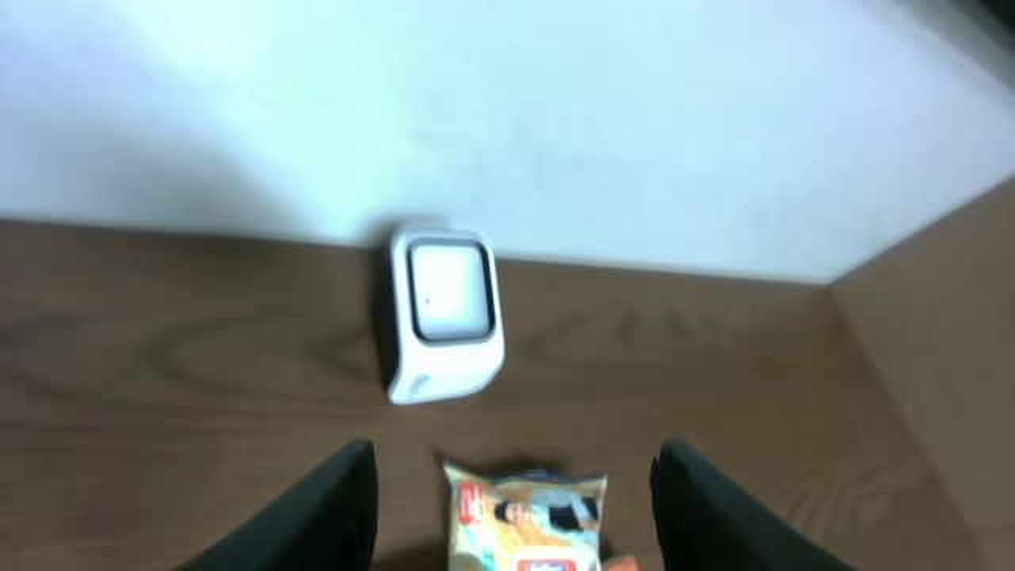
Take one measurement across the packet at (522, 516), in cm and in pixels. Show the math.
True span ≈ 11.1 cm
Edges: (451, 516), (601, 516)
Span in pixels = 601 - 451 = 150 px
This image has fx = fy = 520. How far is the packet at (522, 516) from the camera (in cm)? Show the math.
Distance = focal length * true span / span in pixels = 520 * 11.1 / 150 = 38.5 cm
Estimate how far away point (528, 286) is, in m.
0.549
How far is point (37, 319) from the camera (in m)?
0.321
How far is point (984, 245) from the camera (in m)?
0.745
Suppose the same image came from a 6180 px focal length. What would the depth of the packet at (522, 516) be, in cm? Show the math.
Distance = focal length * true span / span in pixels = 6180 * 11.1 / 150 = 457.3 cm
